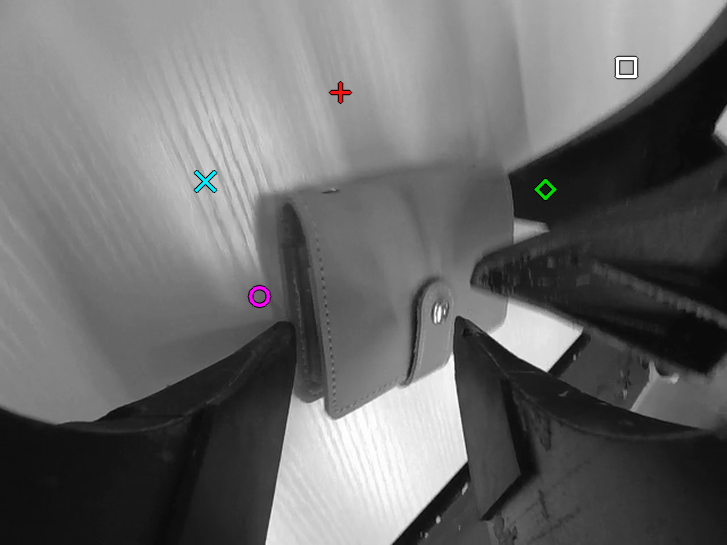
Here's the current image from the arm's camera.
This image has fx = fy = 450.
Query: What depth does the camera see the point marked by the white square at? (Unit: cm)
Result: 27.7
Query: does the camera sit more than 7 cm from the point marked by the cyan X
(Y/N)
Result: Y.
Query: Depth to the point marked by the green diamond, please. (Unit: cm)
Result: 19.4
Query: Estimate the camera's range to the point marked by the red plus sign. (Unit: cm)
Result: 14.7
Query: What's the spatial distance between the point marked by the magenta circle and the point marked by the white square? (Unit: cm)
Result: 27.6
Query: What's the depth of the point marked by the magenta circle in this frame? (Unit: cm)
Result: 14.2
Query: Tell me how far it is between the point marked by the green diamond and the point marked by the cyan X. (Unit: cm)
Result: 14.2
